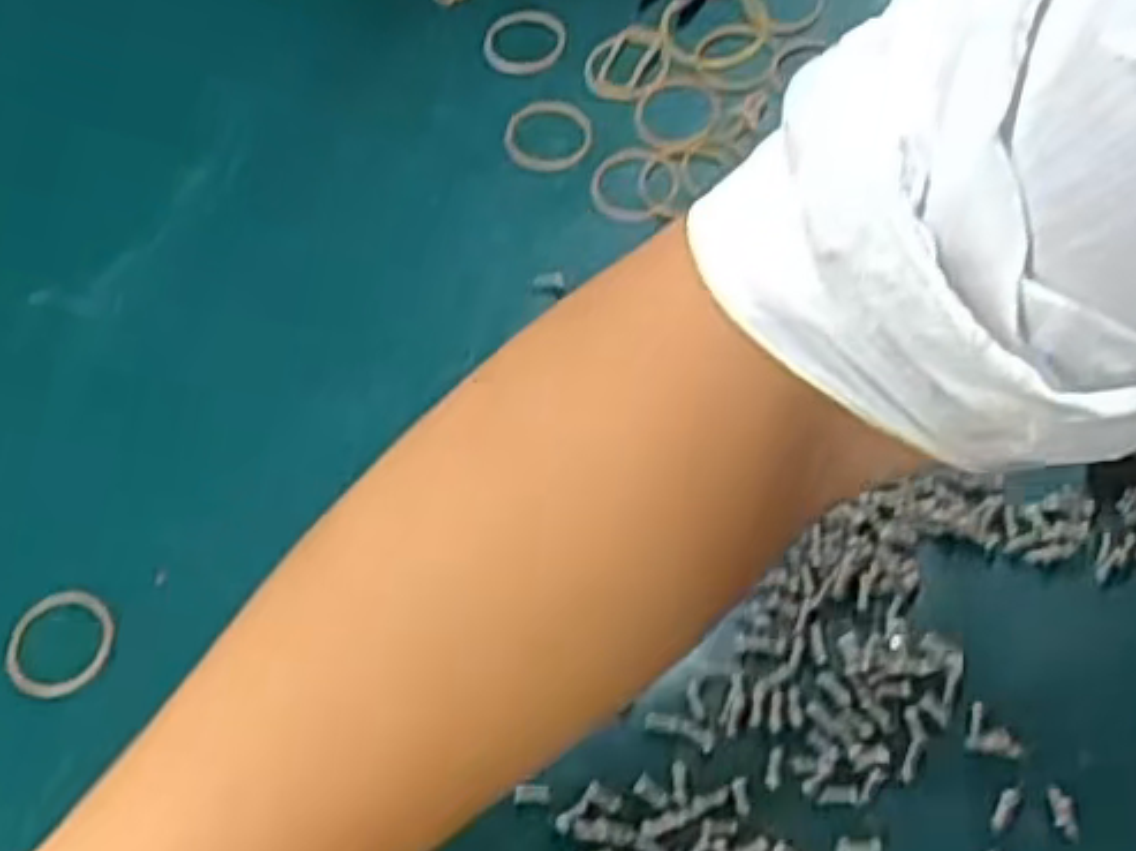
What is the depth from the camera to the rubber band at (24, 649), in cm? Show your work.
Edge pixels: (4, 645), (115, 645)
Physical size across the line of sight ~ 3.6 cm
Size in pixels = 115 - 4 = 111 px
Focal length ~ 1360 px
Depth = focal length * physical size / size in pixels = 1360 * 3.6 / 111 = 44.1 cm
